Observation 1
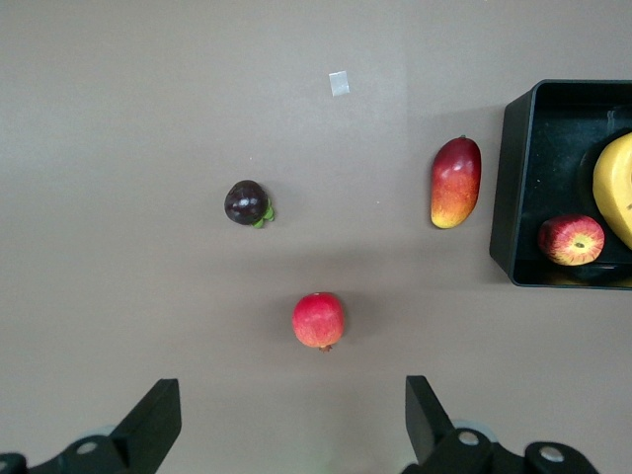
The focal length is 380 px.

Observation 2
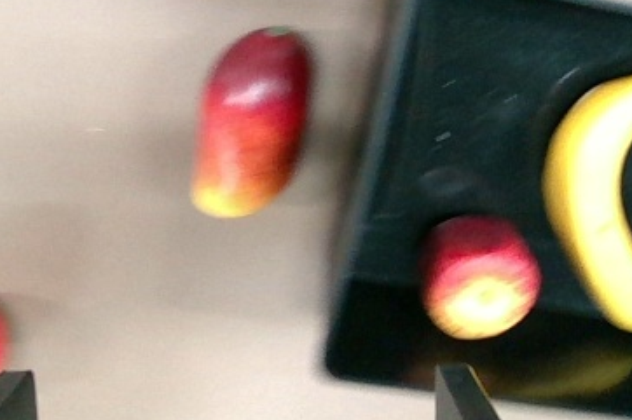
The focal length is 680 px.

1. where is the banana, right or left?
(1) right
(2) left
1
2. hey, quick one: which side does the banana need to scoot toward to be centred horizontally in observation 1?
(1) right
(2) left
2
